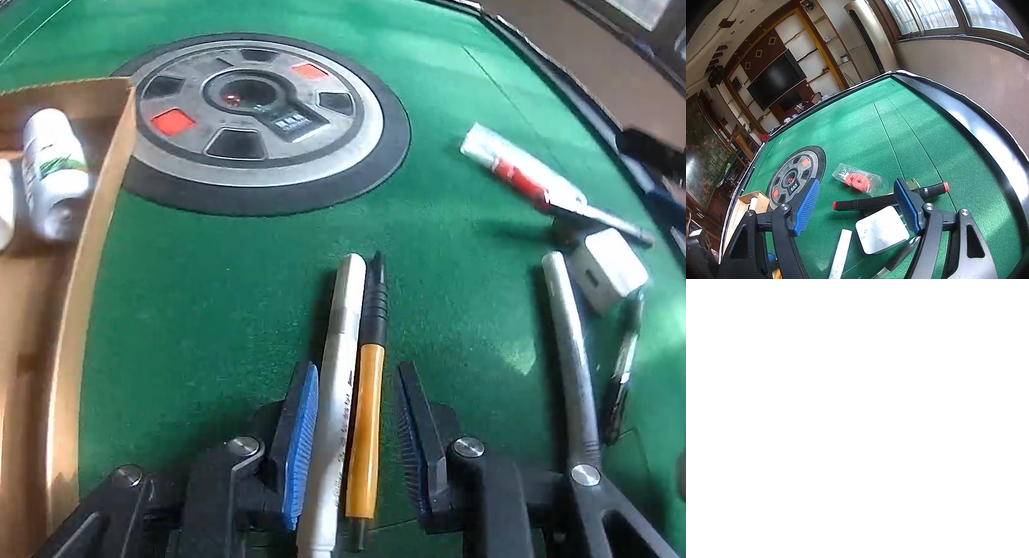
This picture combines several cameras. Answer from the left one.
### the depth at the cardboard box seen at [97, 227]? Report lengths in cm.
14.0

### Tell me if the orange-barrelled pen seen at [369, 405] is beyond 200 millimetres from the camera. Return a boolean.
false

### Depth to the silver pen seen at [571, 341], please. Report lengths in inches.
6.9

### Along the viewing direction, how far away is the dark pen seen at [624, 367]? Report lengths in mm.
177

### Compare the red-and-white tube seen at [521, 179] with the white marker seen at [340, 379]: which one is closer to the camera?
white marker

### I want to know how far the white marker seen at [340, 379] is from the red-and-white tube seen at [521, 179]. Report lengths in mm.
202

